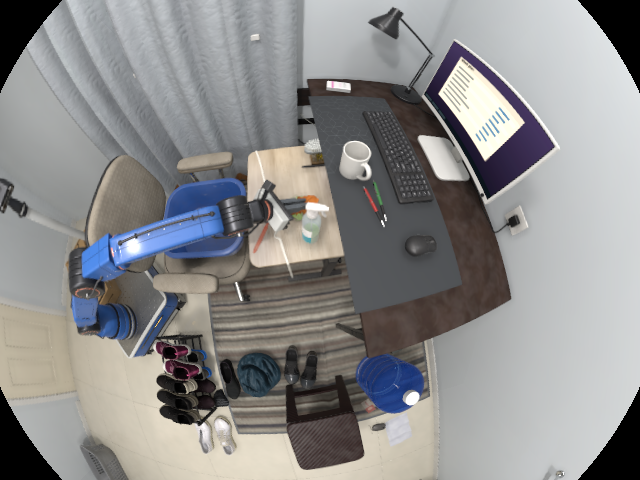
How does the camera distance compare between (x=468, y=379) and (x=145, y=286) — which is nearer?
(x=468, y=379)

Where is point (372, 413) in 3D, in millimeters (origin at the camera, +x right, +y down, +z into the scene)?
(332, 1098, 1000)

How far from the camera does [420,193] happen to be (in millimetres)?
612

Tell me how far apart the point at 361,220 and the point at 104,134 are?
54.15 inches

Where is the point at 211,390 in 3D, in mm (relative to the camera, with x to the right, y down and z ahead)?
(-635, 880, 908)

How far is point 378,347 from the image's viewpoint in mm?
480

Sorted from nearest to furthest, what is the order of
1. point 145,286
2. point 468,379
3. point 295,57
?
1. point 295,57
2. point 468,379
3. point 145,286

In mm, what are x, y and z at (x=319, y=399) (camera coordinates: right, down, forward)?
(-3, 956, 1023)

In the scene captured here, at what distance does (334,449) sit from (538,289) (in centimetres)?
99.2

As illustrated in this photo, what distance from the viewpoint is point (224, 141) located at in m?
1.03

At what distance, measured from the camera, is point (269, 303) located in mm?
1201

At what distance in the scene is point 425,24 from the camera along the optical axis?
0.52m

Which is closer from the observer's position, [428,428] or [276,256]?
[276,256]

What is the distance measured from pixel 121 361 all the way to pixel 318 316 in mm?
1619

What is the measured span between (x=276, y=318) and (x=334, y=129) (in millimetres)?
1034

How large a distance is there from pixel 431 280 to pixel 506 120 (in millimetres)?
530

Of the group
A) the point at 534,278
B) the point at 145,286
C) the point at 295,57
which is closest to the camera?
the point at 534,278

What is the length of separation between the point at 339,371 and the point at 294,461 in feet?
2.55

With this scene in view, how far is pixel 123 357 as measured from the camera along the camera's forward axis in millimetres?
936

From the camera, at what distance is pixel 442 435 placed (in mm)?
843

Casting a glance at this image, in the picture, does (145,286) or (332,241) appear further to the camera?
(145,286)

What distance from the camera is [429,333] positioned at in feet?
1.63

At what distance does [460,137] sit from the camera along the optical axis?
0.56 m
